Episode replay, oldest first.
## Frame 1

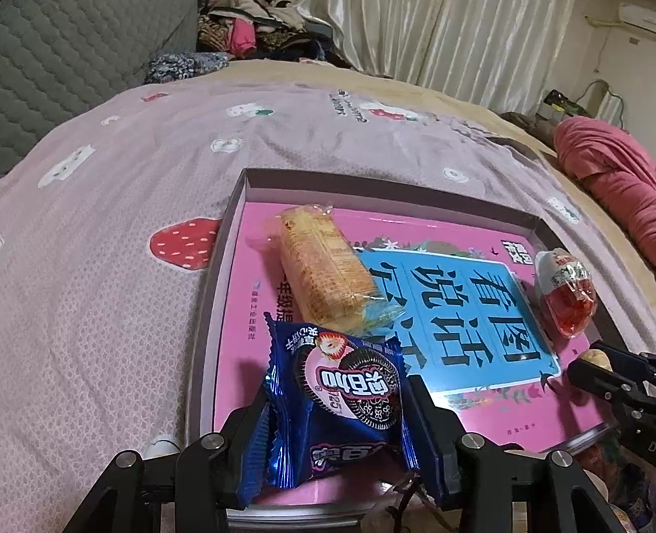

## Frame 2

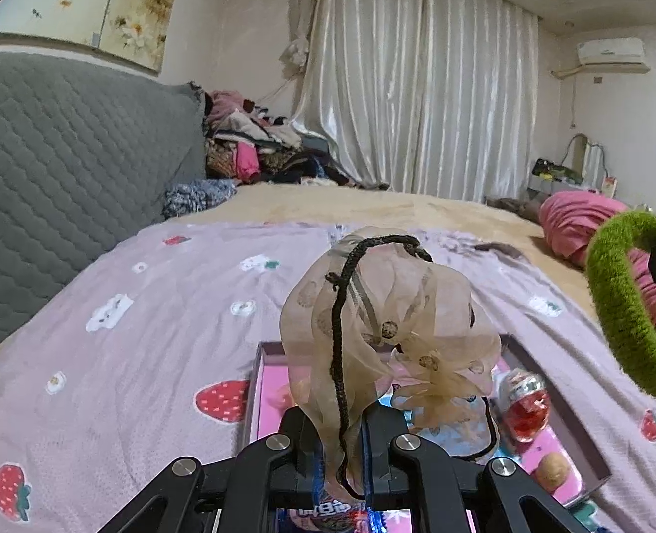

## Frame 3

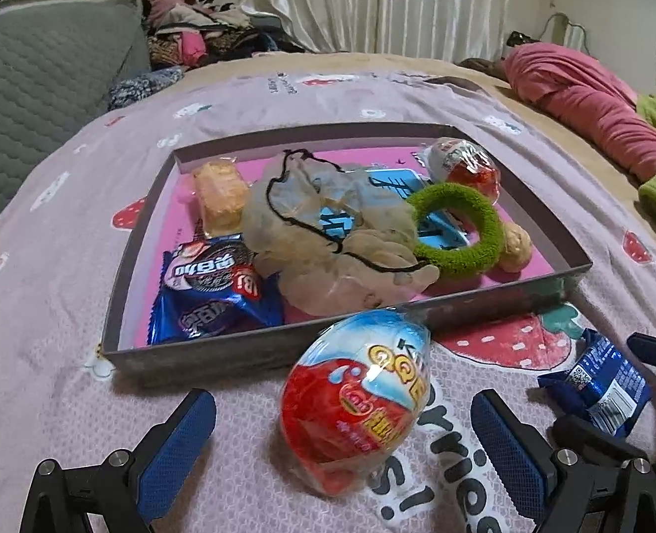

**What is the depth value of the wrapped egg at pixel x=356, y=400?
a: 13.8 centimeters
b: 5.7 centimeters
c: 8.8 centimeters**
c

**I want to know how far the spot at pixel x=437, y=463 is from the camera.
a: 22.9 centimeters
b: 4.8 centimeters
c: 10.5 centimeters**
c

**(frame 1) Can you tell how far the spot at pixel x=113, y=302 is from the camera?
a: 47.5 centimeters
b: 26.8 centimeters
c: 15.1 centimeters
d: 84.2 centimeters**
c

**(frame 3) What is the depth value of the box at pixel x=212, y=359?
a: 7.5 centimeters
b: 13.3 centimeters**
b

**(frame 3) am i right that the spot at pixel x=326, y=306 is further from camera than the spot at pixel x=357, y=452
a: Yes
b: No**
a

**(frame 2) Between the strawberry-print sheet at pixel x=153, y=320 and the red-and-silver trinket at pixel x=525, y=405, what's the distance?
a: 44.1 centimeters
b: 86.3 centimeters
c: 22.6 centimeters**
a

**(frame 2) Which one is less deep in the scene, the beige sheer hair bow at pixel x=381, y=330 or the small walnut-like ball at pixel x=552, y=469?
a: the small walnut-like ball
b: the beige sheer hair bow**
b

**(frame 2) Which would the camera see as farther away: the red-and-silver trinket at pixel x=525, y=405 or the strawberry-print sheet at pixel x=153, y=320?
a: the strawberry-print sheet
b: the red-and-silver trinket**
a

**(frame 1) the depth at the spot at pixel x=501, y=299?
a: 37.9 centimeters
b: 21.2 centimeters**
b

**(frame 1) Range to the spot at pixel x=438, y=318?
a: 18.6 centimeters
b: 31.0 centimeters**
a

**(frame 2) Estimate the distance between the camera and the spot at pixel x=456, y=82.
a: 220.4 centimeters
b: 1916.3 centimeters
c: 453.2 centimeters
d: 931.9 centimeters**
a

